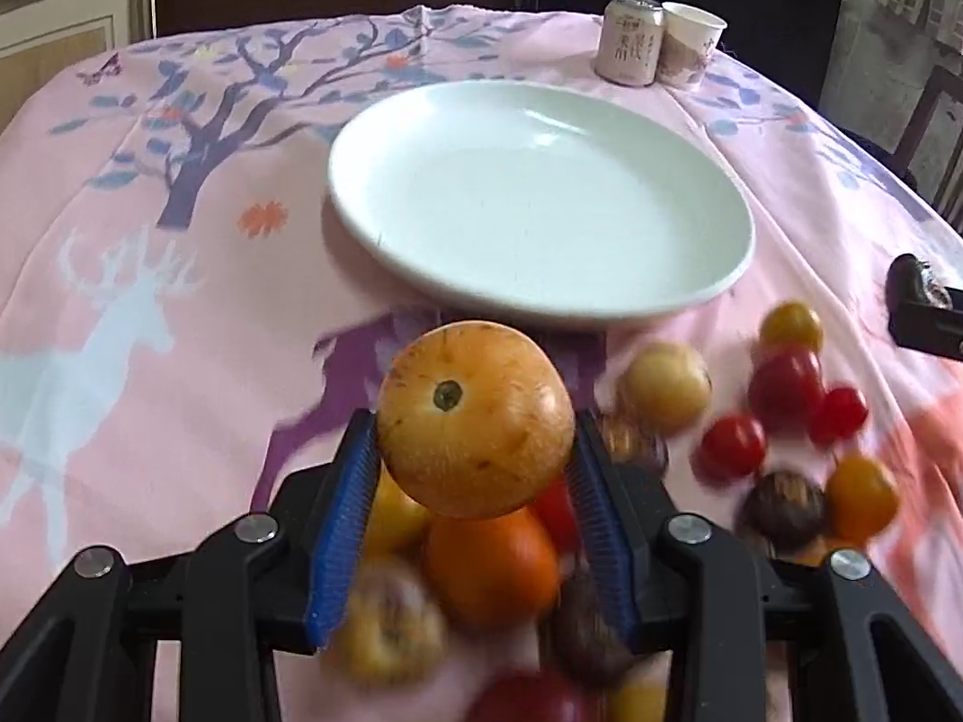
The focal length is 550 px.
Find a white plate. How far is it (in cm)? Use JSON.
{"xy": [525, 200], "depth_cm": 34.5}
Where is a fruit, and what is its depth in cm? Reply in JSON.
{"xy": [476, 412], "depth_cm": 10.6}
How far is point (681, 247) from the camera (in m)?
0.32
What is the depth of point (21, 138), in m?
0.38
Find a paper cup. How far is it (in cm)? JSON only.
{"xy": [691, 31], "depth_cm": 49.9}
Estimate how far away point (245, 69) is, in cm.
50.3
